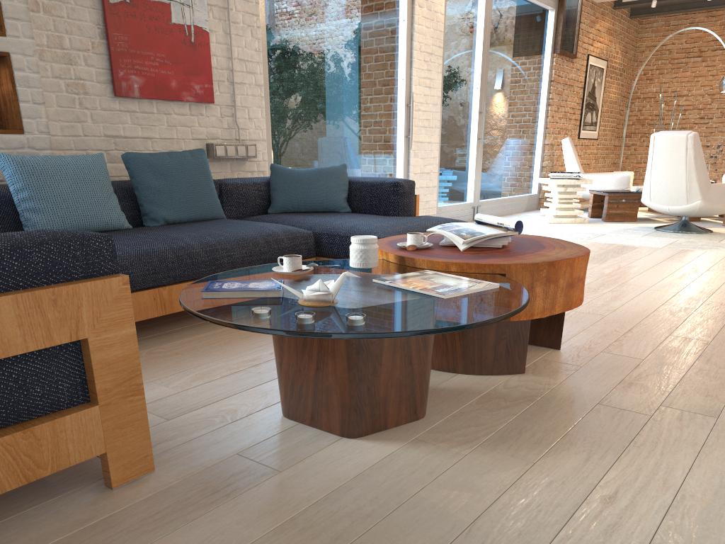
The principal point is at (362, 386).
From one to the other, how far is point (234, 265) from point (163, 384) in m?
0.98

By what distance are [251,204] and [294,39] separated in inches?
66.0

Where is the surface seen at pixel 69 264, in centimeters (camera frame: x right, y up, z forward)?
(-66, 28, 139)

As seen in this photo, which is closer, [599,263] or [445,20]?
[599,263]

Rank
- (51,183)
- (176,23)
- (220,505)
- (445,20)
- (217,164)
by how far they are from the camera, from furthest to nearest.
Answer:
(445,20) > (217,164) > (176,23) > (51,183) > (220,505)

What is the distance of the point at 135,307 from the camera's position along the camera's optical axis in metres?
2.70

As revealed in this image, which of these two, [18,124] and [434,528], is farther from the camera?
[18,124]

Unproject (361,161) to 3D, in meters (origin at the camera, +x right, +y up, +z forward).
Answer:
(-0.01, 2.11, 5.77)

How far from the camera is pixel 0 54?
118 inches

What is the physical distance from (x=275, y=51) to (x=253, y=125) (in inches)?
25.6

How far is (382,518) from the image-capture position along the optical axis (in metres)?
1.47

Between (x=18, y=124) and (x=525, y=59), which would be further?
(x=525, y=59)

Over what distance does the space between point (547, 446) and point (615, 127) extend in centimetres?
1113

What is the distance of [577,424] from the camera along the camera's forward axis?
1963mm

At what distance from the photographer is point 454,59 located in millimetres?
6645

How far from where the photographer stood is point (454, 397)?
2185 mm

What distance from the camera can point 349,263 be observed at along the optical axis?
2348 mm

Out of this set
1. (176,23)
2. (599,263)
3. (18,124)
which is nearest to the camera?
(18,124)

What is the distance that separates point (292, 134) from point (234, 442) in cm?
386

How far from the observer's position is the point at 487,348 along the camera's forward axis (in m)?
2.35

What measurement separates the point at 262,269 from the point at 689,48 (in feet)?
37.9

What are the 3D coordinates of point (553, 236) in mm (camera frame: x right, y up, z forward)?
(1946, 1538, 6295)

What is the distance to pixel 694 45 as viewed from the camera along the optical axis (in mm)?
10502
